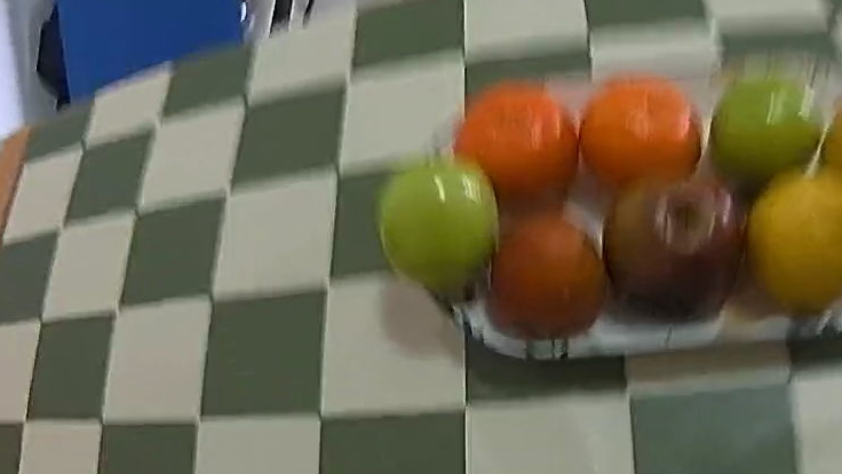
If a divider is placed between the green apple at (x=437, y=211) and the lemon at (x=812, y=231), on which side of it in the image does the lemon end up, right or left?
right

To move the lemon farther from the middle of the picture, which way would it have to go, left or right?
right

